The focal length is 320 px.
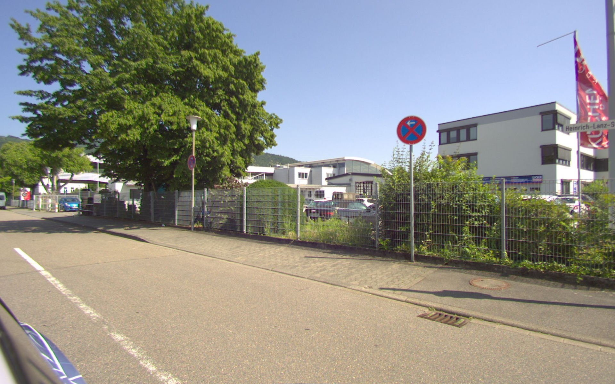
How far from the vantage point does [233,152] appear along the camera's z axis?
664 inches

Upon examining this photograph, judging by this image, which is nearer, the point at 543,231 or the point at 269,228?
the point at 543,231

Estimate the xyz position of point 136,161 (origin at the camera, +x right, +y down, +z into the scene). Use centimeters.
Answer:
(-836, -145, 1606)

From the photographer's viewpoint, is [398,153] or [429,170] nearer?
[429,170]

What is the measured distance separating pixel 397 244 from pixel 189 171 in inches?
380

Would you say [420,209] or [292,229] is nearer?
[420,209]

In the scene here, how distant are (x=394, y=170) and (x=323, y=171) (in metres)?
65.7

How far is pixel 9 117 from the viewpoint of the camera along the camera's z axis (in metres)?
12.8

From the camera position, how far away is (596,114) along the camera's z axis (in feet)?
39.6

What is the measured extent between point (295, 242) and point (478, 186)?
186 inches

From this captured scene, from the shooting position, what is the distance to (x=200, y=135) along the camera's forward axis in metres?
13.8

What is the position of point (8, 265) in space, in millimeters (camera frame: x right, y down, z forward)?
(-6516, 1597, 7082)

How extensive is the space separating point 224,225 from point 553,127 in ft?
136

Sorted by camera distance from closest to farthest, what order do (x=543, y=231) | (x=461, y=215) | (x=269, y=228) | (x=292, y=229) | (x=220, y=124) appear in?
(x=543, y=231) < (x=461, y=215) < (x=292, y=229) < (x=269, y=228) < (x=220, y=124)

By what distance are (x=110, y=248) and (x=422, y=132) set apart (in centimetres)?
933

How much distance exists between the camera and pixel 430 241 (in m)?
6.67

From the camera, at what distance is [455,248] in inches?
262

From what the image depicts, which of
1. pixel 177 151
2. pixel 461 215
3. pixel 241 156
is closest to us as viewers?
pixel 461 215

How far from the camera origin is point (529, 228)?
19.3ft

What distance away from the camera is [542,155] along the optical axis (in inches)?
1323

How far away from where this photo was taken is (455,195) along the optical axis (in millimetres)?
6655

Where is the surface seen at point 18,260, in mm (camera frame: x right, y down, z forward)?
(-6734, 1590, 7579)

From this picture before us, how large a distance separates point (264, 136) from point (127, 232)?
325 inches
